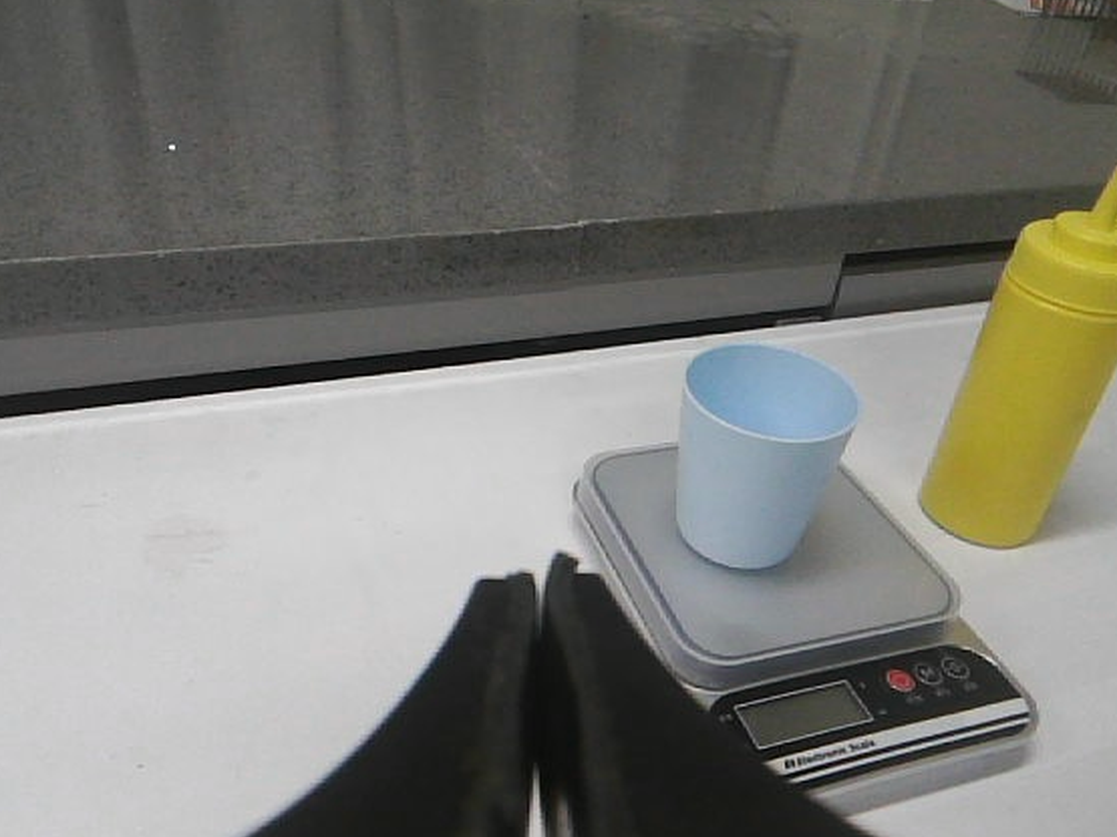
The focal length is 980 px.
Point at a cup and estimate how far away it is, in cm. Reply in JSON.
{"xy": [769, 415], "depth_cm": 45.4}
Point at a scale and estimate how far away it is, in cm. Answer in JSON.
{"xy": [838, 658], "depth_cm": 42.8}
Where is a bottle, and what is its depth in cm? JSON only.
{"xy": [1079, 276], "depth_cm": 43.7}
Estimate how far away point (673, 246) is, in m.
0.64
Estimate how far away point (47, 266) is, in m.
0.51
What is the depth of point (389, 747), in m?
0.08
